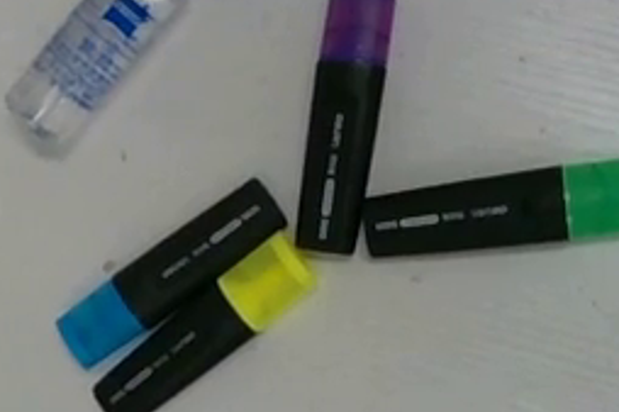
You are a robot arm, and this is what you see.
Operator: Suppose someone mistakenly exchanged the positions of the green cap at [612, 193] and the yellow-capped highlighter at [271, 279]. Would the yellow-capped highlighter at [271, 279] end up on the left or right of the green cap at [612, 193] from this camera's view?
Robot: Right
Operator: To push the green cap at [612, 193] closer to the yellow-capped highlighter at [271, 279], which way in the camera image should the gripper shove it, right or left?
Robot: Left
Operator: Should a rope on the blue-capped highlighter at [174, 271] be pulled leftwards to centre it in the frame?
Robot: No
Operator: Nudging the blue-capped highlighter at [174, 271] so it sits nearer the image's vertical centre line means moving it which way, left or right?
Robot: Right
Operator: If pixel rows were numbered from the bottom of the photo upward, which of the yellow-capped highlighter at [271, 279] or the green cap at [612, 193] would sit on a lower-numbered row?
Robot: The yellow-capped highlighter
